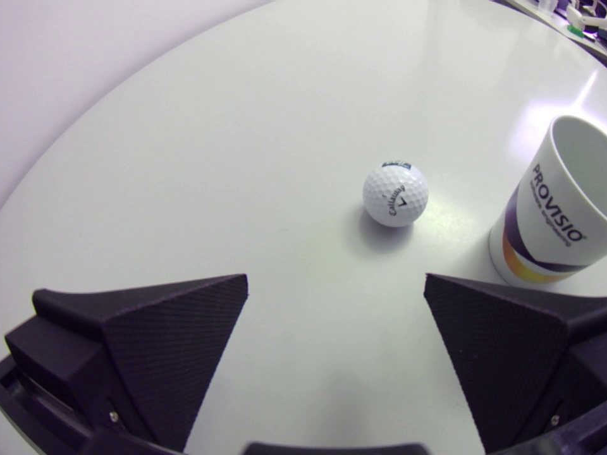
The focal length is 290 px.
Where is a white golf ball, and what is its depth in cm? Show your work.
Pixel: (395, 187)
Edges: (395, 161), (395, 227)
Apparent span = 227 − 161 = 66 px
Real span ≈ 4.1 cm
Depth = focal length × real span / apparent span = 290 × 4.1 / 66 = 18.0 cm
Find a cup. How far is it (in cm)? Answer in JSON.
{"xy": [575, 213], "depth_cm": 10.0}
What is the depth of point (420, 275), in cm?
17.8
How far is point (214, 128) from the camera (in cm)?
26.0
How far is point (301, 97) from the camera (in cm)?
28.2
